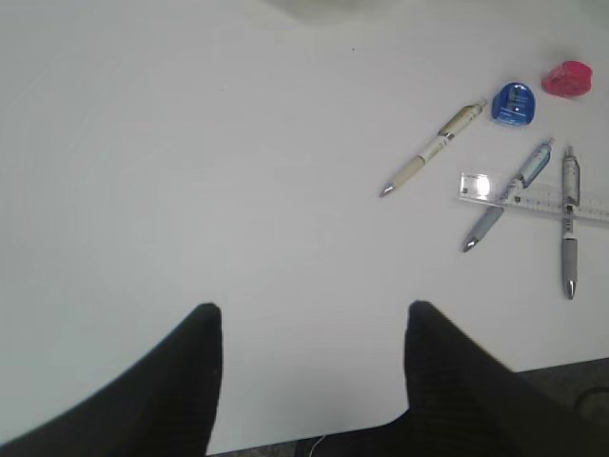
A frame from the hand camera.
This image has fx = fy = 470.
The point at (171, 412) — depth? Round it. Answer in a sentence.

The range from the camera to the point at (171, 412) is 3 in.

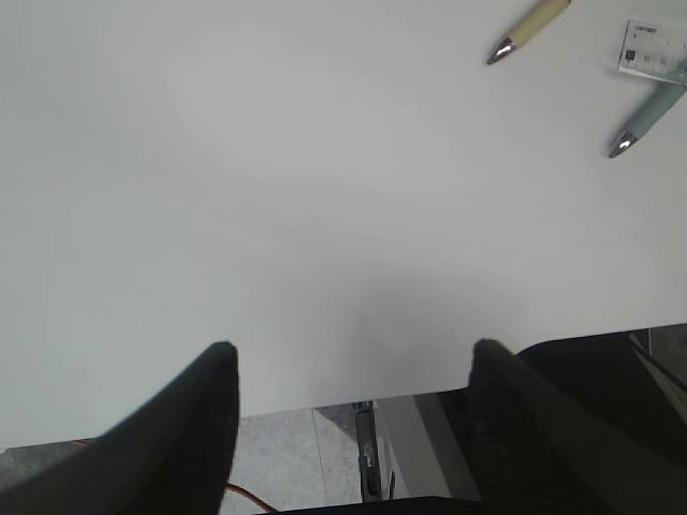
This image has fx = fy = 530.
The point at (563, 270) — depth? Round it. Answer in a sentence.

The range from the camera to the point at (563, 270) is 13 in.

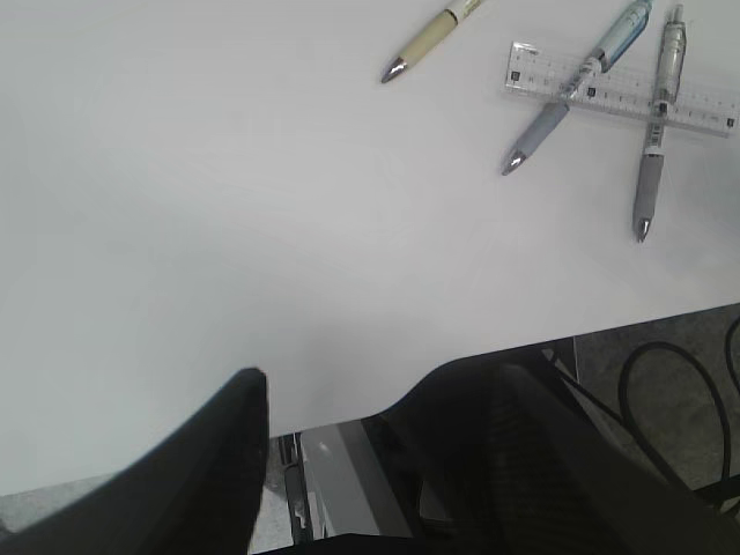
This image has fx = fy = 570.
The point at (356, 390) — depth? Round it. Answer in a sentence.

The range from the camera to the point at (356, 390) is 14 in.

